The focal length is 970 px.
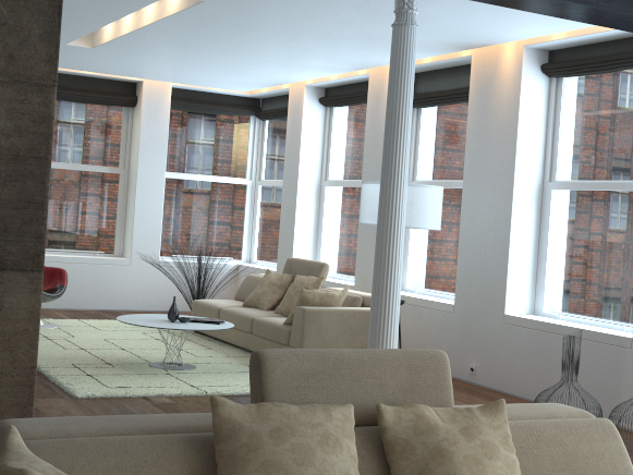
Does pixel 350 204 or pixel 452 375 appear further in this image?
pixel 350 204

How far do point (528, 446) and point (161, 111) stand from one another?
380 inches

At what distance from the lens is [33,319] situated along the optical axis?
5123 millimetres

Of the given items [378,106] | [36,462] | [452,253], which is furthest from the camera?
[378,106]

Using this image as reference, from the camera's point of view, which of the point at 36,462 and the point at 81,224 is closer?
the point at 36,462

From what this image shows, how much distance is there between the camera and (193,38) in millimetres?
9030

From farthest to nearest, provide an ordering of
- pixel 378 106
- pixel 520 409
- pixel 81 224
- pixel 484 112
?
pixel 81 224 > pixel 378 106 > pixel 484 112 > pixel 520 409

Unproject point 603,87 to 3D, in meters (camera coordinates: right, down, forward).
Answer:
(2.36, -1.24, 8.15)

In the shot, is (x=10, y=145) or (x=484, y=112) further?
(x=484, y=112)

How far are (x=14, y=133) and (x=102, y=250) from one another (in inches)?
303

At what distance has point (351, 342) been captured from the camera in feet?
29.0

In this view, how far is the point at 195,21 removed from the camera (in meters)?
8.17

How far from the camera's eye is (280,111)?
1283cm

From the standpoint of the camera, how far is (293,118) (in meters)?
12.0

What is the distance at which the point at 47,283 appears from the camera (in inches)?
412

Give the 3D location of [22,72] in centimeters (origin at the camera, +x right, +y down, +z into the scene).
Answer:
(-156, -88, 502)

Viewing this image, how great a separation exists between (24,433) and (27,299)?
235 centimetres

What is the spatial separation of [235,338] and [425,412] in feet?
21.3

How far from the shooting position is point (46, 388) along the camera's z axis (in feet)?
23.0

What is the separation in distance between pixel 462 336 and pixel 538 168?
1669 millimetres

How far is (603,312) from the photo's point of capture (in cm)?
800

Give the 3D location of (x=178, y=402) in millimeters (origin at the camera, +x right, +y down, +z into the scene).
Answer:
(-993, 1183, 6911)

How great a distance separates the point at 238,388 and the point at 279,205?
5665 mm
